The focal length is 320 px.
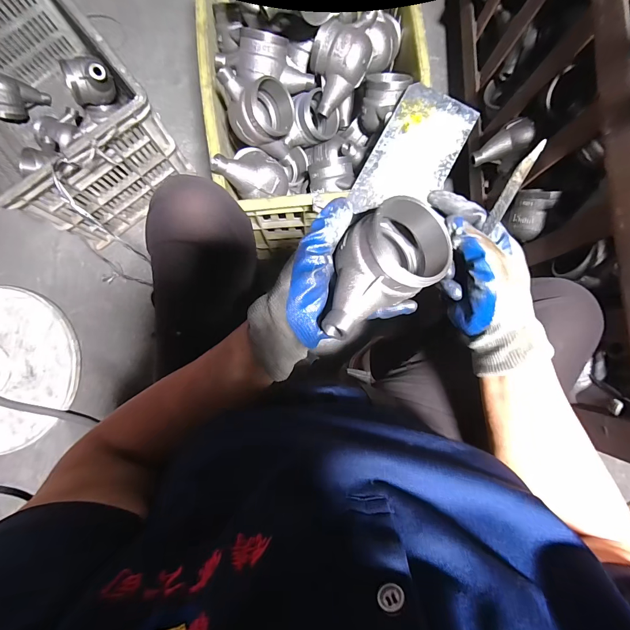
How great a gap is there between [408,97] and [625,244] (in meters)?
0.36

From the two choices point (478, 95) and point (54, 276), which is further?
point (54, 276)

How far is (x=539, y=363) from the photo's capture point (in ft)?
0.90

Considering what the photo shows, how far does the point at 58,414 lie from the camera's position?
2.407 feet

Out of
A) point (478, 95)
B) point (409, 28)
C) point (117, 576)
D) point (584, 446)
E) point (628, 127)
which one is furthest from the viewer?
point (478, 95)

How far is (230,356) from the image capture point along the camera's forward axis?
27.5 cm

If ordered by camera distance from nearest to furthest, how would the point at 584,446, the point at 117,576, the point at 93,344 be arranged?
the point at 117,576 → the point at 584,446 → the point at 93,344

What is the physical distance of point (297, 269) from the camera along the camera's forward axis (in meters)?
0.27

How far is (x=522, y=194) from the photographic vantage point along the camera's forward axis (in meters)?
0.54

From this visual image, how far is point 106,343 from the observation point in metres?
0.78

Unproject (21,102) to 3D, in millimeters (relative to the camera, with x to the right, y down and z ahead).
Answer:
(-686, -496, 747)

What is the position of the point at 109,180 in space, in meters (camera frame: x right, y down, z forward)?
(-0.410, -0.268, 0.639)

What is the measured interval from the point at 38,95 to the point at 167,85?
292mm

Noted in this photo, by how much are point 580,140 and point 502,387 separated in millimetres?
384

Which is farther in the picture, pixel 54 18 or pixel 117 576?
pixel 54 18

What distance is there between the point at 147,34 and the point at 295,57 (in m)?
0.60

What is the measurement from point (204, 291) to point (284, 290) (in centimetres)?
11.6

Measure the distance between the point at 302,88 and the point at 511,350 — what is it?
521mm

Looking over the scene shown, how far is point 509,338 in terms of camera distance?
0.909ft

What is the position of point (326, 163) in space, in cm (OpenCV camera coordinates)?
(1.9, -25.0, 53.0)

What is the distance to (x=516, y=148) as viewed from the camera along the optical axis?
552mm

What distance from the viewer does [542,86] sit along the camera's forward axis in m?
0.50

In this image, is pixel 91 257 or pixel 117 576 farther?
pixel 91 257
